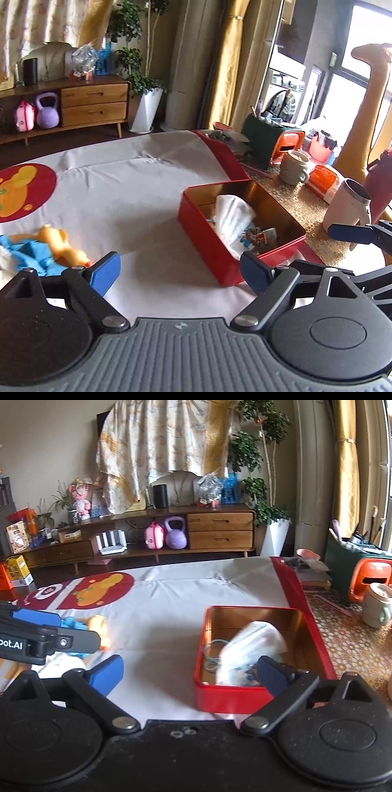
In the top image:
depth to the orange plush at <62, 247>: 28.8 centimeters
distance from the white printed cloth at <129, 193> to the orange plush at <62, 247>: 19.4 centimeters
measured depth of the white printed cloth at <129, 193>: 45.3 centimeters
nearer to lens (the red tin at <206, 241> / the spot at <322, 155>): the red tin at <206, 241>
